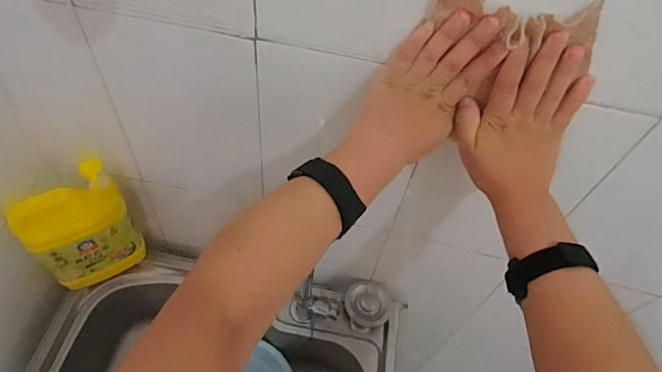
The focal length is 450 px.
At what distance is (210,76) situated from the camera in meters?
0.54

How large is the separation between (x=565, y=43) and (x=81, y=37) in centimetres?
49.7

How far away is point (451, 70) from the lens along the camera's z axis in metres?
0.42

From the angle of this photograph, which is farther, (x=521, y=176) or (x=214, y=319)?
(x=521, y=176)

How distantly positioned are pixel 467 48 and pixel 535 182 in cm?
13.9

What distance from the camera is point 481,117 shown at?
44.5cm

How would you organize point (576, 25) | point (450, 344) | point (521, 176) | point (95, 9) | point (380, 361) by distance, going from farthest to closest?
point (450, 344)
point (380, 361)
point (95, 9)
point (521, 176)
point (576, 25)

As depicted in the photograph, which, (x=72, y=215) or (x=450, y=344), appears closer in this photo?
(x=72, y=215)

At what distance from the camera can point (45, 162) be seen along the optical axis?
0.67m

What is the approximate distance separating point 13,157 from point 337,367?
65.9cm

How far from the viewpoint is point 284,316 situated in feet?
2.62

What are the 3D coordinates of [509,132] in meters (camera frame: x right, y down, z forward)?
(0.171, -0.052, 0.436)

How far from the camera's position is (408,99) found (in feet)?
1.41

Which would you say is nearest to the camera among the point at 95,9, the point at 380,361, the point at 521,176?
the point at 521,176

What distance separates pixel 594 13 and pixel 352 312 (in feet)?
1.92

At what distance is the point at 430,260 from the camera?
4.924 ft

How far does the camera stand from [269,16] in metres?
0.45

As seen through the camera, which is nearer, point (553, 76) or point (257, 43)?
point (553, 76)

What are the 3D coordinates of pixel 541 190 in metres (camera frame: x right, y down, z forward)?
(0.198, 0.004, 0.427)

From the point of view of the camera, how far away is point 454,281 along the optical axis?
1471 mm

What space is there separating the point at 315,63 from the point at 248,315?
29.9 centimetres

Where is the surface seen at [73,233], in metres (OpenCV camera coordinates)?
(-0.383, 0.071, 0.651)

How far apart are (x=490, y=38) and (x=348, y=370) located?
0.68 meters
